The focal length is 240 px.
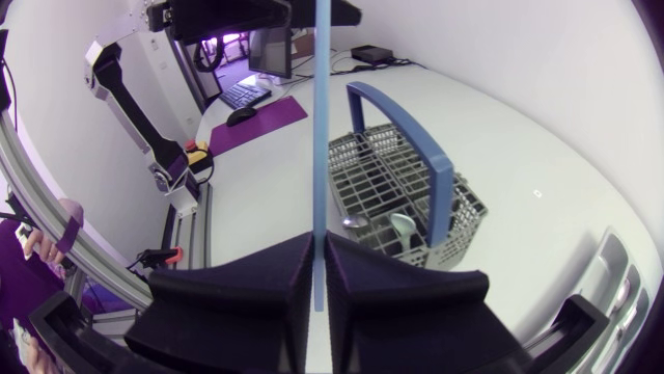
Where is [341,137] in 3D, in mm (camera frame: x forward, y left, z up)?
(362, -30, 58)

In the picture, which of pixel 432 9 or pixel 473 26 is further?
pixel 432 9

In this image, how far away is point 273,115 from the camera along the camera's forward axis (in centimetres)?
79.9

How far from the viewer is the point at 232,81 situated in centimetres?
381.1

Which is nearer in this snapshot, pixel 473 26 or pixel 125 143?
pixel 473 26

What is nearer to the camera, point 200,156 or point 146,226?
point 200,156

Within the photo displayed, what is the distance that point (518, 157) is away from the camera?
388 mm

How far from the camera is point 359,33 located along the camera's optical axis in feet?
4.047

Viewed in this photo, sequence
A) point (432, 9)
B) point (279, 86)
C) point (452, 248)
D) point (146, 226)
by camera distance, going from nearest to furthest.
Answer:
point (452, 248) → point (432, 9) → point (279, 86) → point (146, 226)

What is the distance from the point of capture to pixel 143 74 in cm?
183.9

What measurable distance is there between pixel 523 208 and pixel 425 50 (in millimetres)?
764

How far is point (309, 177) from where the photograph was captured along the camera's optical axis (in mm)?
503

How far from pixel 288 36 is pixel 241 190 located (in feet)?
2.198

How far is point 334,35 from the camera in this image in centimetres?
157.8

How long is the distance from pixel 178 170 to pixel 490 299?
1.930 feet

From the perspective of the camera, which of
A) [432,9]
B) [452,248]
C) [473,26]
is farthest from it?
[432,9]

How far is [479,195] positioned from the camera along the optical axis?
1.165 feet

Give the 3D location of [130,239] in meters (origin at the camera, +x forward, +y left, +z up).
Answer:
(1.168, 1.312, -0.439)

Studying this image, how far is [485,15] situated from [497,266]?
26.71 inches

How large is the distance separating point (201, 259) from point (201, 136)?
637 mm

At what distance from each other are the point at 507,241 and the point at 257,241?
1.403 ft

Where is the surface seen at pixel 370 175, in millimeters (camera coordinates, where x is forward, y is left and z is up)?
(293, -61, 0)

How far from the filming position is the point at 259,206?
474mm
